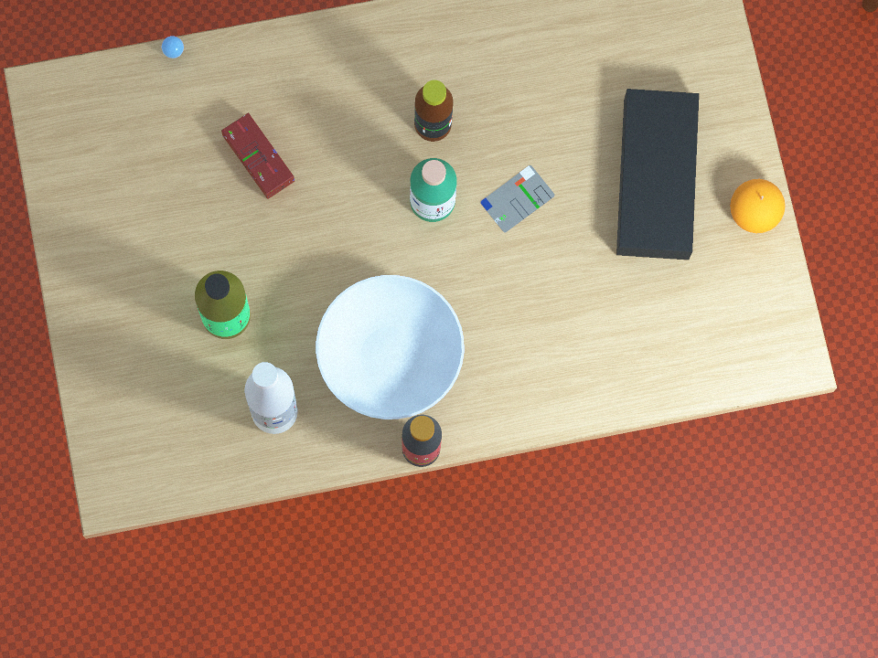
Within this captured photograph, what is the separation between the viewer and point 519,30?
319.8 cm

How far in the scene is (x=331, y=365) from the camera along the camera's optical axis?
3.06 m

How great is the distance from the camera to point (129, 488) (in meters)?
3.05

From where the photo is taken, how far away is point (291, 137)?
315.9 cm

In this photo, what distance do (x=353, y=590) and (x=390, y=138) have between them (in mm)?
935

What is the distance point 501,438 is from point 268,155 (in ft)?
1.58

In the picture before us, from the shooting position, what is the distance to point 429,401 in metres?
3.04

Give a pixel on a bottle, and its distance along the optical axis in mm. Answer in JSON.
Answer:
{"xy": [422, 440], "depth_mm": 2934}

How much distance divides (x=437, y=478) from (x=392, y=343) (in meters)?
0.79

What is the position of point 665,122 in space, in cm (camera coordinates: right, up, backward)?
(29.8, 27.1, -312.7)

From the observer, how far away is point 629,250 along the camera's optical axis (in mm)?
3103

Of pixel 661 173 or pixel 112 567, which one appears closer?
pixel 661 173

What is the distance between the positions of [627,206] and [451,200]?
232mm

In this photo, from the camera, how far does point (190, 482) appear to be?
305.2 centimetres

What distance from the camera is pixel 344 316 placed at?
3078 millimetres

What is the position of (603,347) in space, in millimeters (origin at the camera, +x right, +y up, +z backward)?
(214, -24, -3102)

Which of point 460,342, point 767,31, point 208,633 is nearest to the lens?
point 460,342

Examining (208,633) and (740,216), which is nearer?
(740,216)
